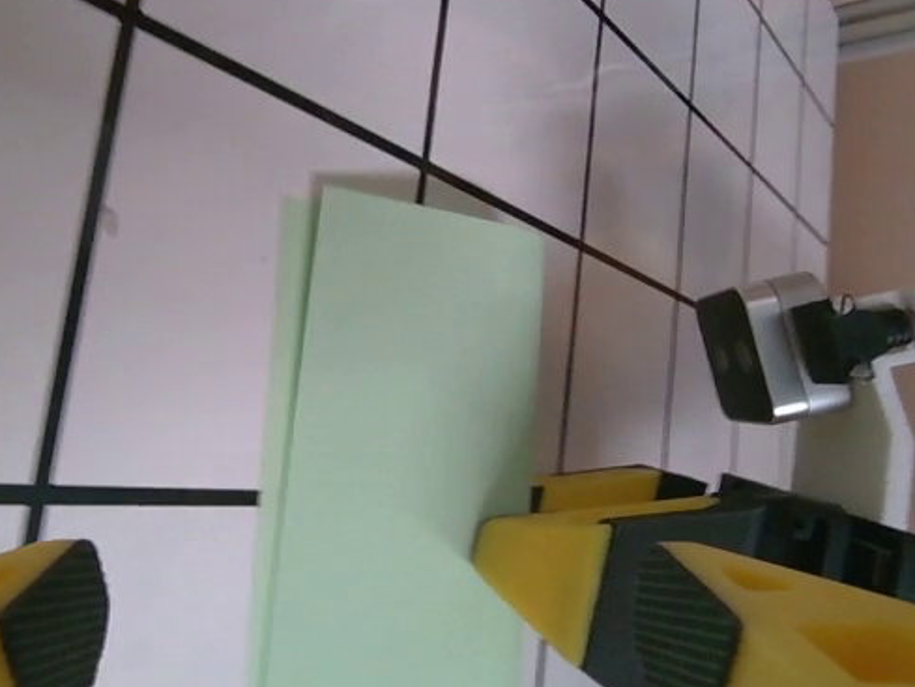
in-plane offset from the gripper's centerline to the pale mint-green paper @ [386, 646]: 6 mm right / 111 mm down
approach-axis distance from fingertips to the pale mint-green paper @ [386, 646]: 78 mm
